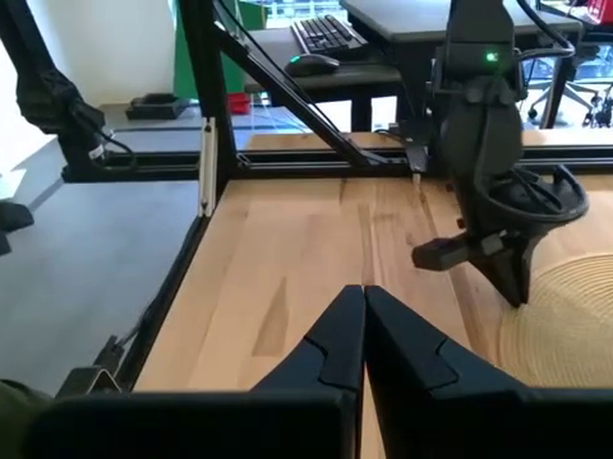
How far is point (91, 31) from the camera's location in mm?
3271

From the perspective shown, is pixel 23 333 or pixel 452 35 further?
pixel 23 333

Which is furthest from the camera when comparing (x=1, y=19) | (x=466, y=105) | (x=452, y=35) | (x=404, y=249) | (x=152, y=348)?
(x=1, y=19)

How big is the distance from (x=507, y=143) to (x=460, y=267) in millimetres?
194

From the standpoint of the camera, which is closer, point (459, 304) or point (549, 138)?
point (459, 304)

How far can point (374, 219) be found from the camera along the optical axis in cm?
57.5

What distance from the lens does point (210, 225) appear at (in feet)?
1.937

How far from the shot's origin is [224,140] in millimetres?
654

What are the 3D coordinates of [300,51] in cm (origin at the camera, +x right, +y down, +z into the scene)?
(-1.4, -45.9, 106.9)

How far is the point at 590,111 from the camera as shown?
289.1 cm

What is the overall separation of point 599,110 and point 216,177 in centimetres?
328.8

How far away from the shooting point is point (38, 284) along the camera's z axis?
1880 millimetres

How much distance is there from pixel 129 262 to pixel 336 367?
2.083 m

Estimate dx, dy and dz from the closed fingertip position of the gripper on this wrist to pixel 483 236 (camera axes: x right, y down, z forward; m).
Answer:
(0.154, -0.012, 0.283)

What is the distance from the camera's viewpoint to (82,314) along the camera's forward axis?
171.1 cm

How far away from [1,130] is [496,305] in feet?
10.794

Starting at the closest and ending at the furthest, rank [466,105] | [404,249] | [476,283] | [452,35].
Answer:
[466,105], [452,35], [476,283], [404,249]

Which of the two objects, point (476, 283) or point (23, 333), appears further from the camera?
point (23, 333)

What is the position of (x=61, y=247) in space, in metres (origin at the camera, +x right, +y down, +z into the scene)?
(-1.209, 0.092, 2.105)

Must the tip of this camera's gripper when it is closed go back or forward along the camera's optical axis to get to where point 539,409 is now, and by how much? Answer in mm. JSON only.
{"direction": "back", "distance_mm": 74}

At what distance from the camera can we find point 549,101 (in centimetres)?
236.2

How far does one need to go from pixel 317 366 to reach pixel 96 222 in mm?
2478

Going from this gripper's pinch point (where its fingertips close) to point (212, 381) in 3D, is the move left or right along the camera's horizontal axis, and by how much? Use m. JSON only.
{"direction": "left", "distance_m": 0.101}

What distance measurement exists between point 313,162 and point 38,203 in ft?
7.754

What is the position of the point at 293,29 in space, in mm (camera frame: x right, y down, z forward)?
(-40, -612, 1271)

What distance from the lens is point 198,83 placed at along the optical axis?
0.603 meters

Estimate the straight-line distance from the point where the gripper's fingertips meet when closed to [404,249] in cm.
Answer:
42.4
